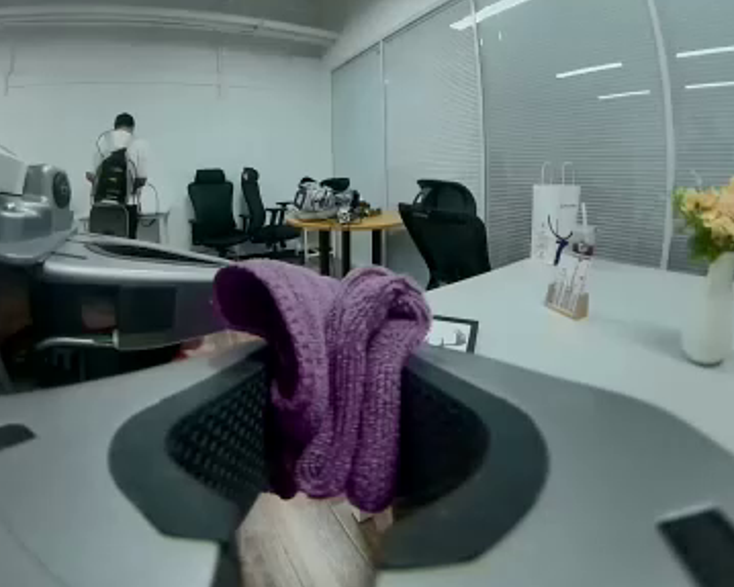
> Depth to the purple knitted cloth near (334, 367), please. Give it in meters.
0.092 meters
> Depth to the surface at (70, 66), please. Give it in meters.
1.849 meters
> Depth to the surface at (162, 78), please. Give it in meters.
2.444 meters
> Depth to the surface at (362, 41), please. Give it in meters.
2.474 meters
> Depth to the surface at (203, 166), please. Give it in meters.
3.049 meters
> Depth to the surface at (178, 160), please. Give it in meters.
2.894 meters
